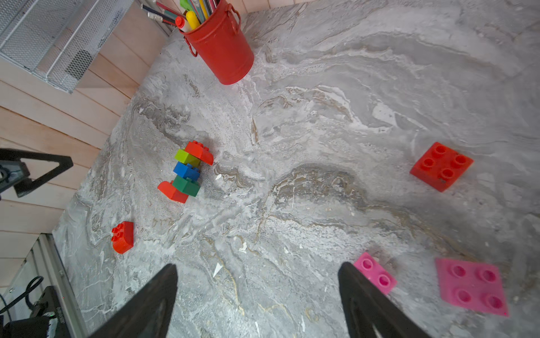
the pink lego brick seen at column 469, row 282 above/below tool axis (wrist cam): Down by 55 millimetres
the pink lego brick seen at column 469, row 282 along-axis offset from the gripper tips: 34 millimetres
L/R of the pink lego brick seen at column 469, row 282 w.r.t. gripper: Right
